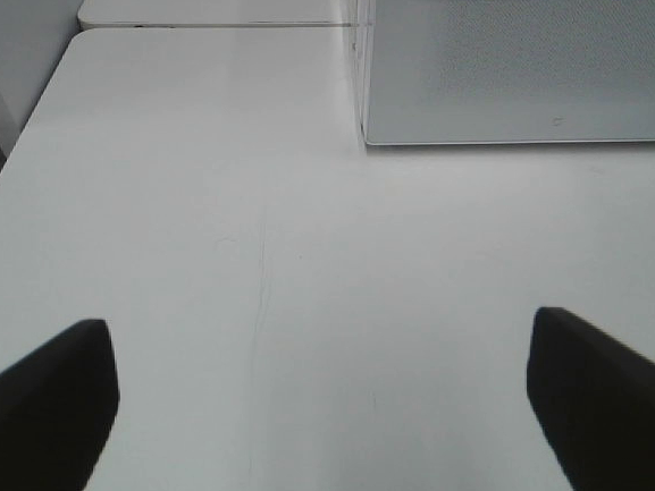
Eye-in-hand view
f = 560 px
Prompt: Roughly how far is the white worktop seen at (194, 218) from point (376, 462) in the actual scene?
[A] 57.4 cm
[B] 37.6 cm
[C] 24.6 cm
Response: C

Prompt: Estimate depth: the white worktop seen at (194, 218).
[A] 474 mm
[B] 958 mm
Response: A

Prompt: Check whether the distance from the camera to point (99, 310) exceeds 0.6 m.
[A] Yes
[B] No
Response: B

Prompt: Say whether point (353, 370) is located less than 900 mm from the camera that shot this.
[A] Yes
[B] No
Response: A

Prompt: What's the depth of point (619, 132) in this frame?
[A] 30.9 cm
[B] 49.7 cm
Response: B

